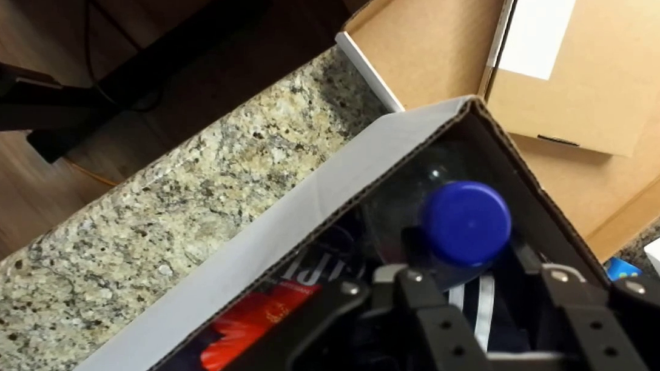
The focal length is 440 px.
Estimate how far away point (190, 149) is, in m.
0.396
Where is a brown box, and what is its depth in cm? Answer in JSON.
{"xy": [414, 40], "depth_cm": 40.4}
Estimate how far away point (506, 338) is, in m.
0.290
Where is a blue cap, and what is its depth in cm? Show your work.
Pixel: (466, 214)
Endpoints: (420, 223), (511, 223)
Size in pixels = 511 − 420 = 91 px
Physical size ≈ 3.0 cm
Depth = focal length × physical size / size in pixels = 440 × 3.0 / 91 = 14.5 cm
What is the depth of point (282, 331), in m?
0.103
